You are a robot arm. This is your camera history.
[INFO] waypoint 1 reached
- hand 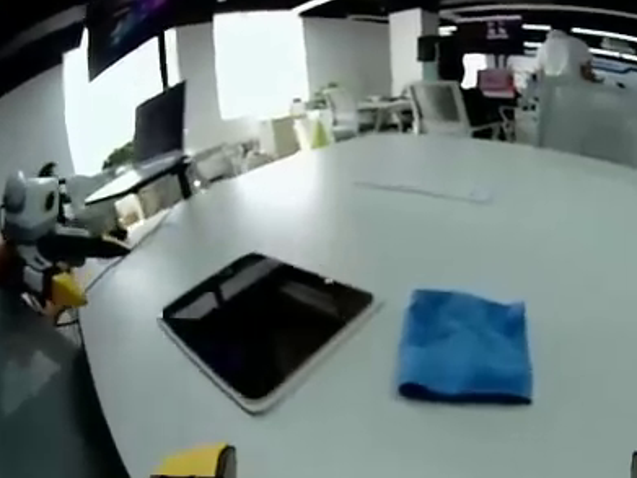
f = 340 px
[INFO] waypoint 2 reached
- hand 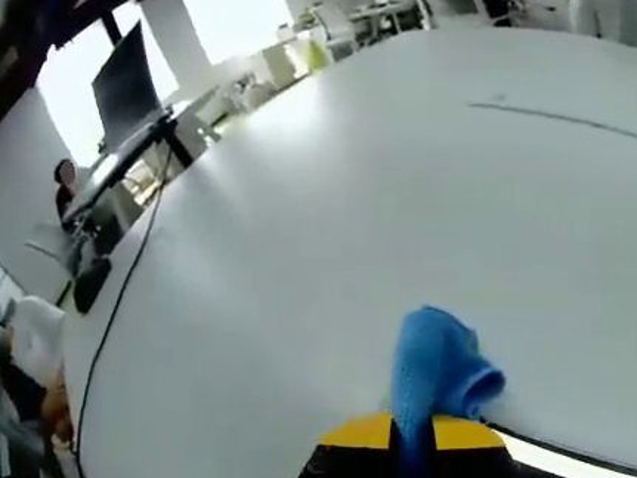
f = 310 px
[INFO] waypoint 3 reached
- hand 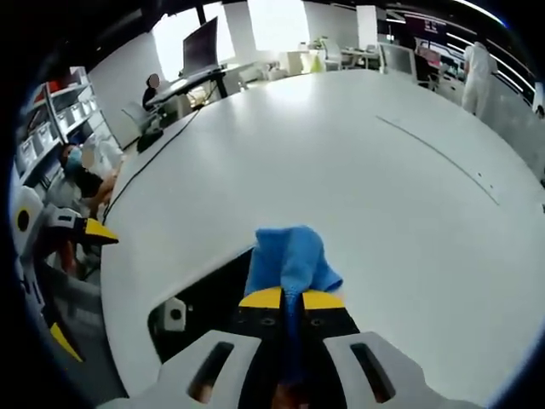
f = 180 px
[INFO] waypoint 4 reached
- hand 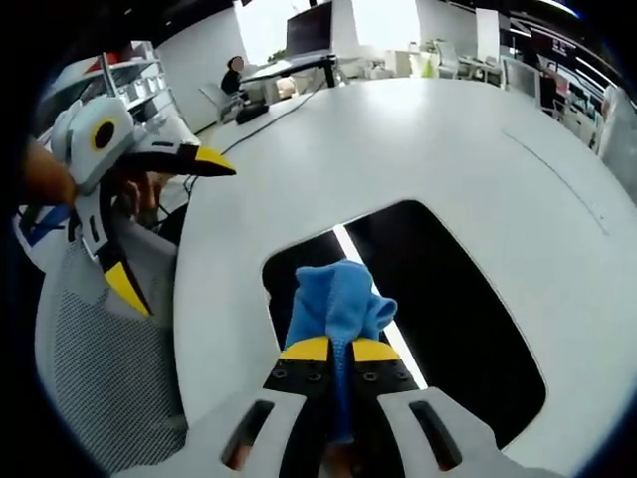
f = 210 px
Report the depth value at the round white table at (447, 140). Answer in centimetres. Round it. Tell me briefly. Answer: Looks like 26 cm.
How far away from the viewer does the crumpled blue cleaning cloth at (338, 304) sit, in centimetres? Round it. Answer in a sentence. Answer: Its depth is about 11 cm.
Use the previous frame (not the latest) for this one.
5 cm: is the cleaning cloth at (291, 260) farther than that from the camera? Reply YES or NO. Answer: YES.
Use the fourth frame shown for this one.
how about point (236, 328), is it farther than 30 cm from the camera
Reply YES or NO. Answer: NO.
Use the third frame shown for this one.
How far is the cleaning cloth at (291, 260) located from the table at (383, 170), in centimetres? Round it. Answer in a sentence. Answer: It comes to 17 cm.
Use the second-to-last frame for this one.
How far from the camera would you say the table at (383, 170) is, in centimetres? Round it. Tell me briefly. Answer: 20 cm.
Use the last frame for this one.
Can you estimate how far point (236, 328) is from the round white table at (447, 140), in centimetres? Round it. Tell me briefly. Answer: Best guess: 35 cm.
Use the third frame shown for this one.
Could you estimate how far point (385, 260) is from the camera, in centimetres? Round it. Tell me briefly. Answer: About 14 cm.
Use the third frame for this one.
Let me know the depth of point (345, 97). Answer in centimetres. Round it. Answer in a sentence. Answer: That's 38 cm.
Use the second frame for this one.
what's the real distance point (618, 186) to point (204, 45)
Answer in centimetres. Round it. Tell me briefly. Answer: Around 530 cm.
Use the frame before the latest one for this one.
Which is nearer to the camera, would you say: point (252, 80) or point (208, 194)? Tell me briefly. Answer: Going with point (208, 194).
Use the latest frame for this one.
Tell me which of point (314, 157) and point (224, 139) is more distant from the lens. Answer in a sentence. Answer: The more distant is point (224, 139).
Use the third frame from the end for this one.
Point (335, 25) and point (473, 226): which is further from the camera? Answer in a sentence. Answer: I think point (335, 25).
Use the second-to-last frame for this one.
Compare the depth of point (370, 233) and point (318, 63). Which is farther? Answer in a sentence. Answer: Point (318, 63) is the more distant one.
